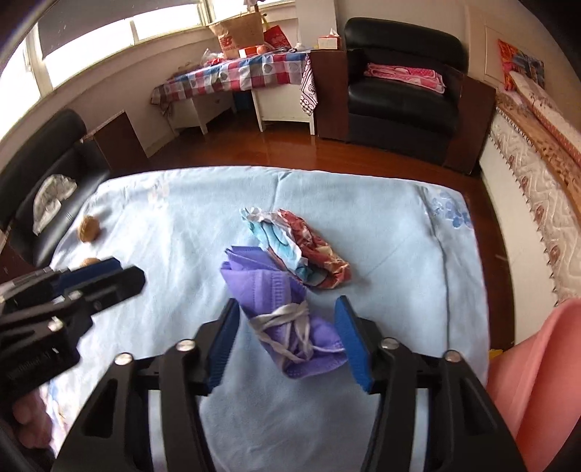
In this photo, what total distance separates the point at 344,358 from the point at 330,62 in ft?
3.754

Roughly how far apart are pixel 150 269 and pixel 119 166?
0.881 metres

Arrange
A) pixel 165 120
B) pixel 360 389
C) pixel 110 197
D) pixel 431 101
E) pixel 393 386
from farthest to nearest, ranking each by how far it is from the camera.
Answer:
1. pixel 165 120
2. pixel 431 101
3. pixel 110 197
4. pixel 360 389
5. pixel 393 386

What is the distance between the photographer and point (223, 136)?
141.8 centimetres

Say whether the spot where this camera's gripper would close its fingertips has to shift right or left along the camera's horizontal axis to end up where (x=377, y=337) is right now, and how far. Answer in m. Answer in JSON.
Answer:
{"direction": "right", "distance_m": 0.035}

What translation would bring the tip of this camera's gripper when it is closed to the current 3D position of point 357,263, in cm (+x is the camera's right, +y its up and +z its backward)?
(4.6, 2.5, -2.1)

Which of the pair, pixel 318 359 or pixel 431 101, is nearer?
pixel 318 359

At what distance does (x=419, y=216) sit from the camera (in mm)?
152

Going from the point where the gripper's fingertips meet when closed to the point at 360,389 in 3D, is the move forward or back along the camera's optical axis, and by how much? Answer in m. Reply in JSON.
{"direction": "back", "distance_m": 0.025}

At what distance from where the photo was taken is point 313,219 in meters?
0.174

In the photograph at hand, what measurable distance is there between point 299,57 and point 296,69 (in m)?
0.075

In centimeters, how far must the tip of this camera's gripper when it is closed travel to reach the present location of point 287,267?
2.8

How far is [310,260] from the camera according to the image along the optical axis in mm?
140

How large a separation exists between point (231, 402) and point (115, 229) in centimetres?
24.3

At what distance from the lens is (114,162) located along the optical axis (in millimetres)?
676

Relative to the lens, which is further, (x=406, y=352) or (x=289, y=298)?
(x=289, y=298)

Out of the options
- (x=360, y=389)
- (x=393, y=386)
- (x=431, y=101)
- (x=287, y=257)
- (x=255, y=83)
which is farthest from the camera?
(x=255, y=83)

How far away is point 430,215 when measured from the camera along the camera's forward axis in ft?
0.502

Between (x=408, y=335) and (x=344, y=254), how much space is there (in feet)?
0.235

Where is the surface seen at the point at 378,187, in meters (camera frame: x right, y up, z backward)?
(0.075, 0.050, -0.174)

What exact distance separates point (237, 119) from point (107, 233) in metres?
1.709

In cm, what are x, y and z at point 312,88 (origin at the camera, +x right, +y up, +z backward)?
(11.7, 78.2, -89.5)

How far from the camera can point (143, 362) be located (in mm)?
66

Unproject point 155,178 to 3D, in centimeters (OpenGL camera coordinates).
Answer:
(-16.8, 8.6, -23.6)

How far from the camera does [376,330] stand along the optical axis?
8.4 centimetres

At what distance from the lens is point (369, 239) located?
0.156 metres

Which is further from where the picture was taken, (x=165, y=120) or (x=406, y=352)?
(x=165, y=120)
